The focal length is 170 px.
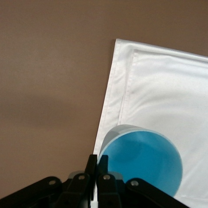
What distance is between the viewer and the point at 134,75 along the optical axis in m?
0.382

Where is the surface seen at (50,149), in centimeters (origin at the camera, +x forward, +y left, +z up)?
(40.7, 12.9, -11.0)

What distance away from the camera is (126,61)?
1.233ft

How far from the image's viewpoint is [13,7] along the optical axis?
360 mm

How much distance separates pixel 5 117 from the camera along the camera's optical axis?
39.2 centimetres

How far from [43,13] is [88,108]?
8.95 inches

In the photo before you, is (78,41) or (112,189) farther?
(78,41)

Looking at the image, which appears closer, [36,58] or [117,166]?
[117,166]

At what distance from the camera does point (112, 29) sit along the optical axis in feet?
1.221

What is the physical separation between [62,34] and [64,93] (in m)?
0.130

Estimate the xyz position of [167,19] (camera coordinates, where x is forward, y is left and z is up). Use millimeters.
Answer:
(372, -142, 189)

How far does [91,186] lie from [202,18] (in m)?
0.427

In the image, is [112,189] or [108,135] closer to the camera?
[112,189]

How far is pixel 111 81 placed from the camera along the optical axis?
38.5cm

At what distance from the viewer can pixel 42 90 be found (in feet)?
1.267

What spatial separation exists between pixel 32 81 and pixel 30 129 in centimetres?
11.1

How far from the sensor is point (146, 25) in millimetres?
373
